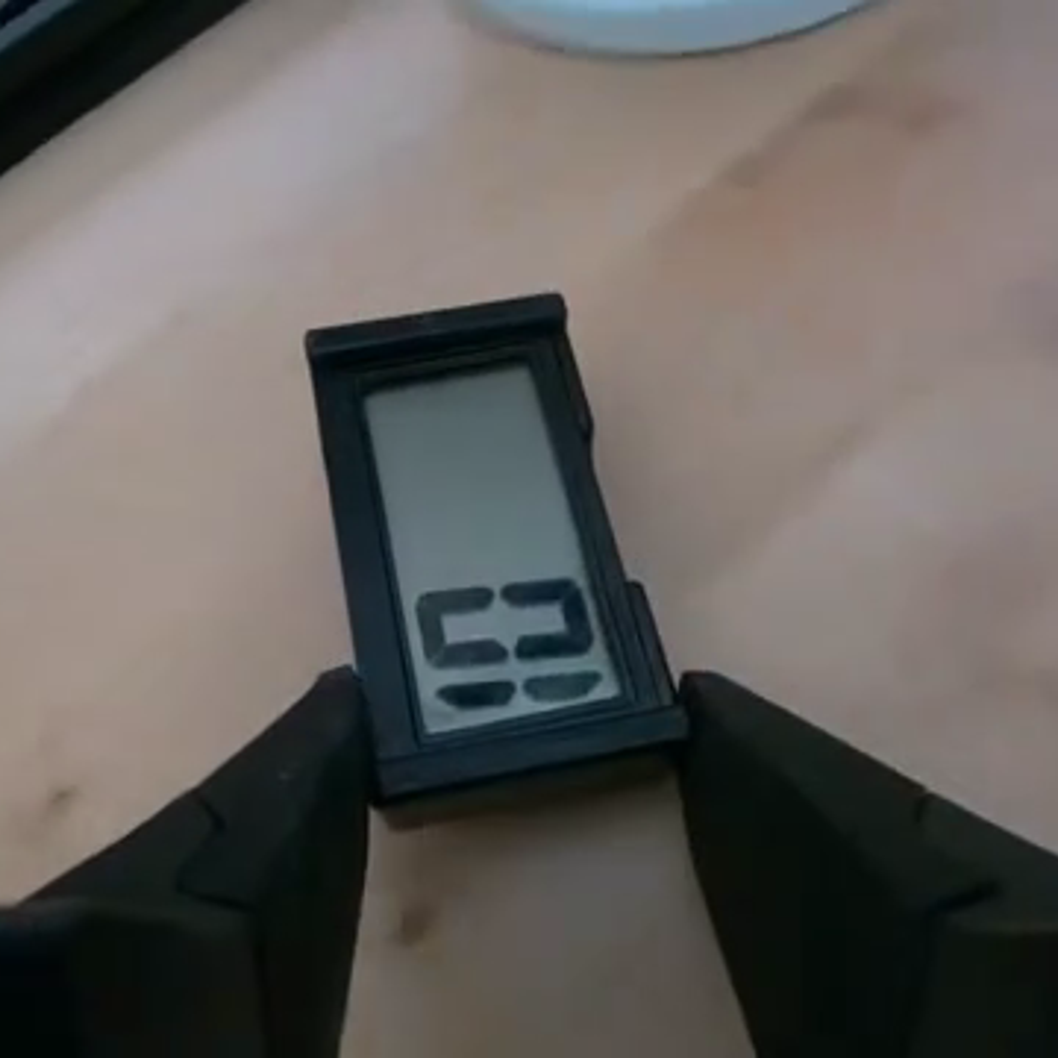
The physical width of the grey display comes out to 3.0 cm.
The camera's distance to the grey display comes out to 10.5 cm.
